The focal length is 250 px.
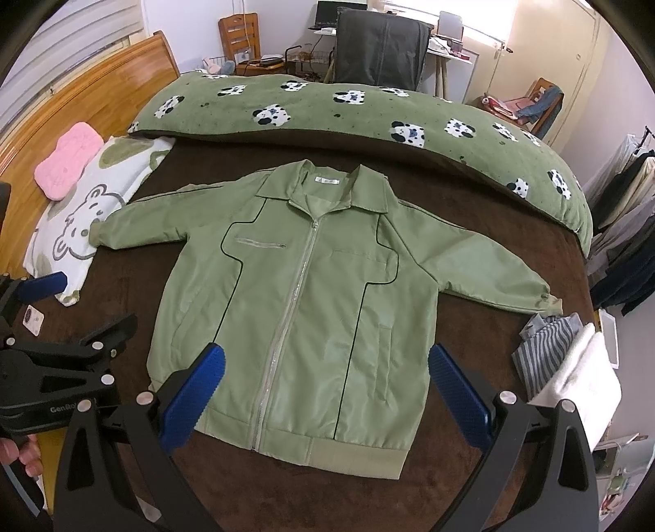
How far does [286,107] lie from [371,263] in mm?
529

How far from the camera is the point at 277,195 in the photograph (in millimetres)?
572

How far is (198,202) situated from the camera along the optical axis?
1.822ft

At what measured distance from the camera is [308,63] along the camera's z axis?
138.1 centimetres

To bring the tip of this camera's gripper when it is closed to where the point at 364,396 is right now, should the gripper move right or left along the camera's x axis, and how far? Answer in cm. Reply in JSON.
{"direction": "right", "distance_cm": 5.8}

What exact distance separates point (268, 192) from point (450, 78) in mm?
1865

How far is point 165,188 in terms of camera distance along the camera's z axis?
61.3cm

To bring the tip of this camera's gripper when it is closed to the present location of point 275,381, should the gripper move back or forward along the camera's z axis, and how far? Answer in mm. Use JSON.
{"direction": "forward", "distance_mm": 242}

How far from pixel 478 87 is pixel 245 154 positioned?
6.278 feet

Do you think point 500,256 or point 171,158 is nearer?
point 500,256

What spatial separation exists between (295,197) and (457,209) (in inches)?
16.85

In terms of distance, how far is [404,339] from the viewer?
424 millimetres

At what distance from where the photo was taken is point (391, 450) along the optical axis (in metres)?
0.319

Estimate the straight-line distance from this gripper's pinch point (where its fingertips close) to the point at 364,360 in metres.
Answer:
0.304

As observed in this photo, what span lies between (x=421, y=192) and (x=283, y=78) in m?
0.686

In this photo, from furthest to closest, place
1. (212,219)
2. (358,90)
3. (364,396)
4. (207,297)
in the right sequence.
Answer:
1. (358,90)
2. (212,219)
3. (207,297)
4. (364,396)

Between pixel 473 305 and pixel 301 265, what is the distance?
14.58 inches

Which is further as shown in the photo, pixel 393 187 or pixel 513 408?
pixel 393 187

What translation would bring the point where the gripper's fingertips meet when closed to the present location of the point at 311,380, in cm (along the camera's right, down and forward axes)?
(-2.8, 13.7, 25.0)

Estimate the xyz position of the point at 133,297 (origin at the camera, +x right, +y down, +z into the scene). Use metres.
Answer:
(-0.441, 0.056, 0.441)

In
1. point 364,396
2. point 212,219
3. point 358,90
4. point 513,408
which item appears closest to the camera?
point 513,408

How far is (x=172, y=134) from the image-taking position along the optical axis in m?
0.649

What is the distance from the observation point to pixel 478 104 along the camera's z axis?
138.6 centimetres

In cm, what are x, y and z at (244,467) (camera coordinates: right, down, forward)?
(-13.6, 31.8, 30.1)

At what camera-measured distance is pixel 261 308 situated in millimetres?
445

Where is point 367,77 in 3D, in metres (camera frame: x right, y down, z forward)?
(0.200, -1.007, 0.995)

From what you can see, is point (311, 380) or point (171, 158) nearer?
point (311, 380)
